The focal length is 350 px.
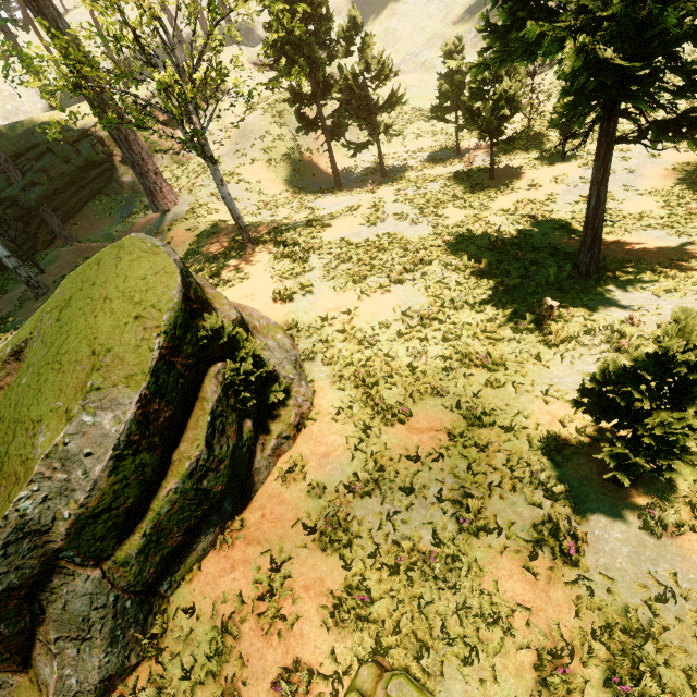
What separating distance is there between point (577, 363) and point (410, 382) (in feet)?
13.9

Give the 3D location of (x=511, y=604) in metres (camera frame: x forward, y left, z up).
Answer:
(5.50, -2.57, -4.05)

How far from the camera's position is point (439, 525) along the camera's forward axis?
6.64m

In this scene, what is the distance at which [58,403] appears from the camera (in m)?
5.29

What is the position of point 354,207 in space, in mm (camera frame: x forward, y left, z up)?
(16906, -291, 6842)

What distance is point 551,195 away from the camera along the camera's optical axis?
16.7 meters

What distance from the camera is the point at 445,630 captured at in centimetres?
545

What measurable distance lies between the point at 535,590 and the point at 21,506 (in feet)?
25.3

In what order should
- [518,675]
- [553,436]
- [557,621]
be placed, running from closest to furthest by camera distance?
[518,675] < [557,621] < [553,436]

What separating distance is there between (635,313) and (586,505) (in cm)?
594

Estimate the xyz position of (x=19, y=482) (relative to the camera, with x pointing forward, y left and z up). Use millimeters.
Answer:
(4992, 4719, -1927)

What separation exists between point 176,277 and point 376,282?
7265mm

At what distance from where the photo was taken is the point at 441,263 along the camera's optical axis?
43.2 ft

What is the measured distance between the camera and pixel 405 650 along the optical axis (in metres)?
5.28

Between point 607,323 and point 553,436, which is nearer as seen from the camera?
point 553,436

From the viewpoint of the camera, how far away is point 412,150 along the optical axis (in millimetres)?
28297

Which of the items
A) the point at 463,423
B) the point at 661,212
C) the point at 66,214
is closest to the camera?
the point at 463,423

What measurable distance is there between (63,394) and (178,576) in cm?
405

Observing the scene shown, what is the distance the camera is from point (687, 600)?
500 cm

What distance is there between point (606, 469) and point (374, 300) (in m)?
7.63

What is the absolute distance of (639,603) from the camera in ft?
16.8

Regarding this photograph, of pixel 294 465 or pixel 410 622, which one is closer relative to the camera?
pixel 410 622
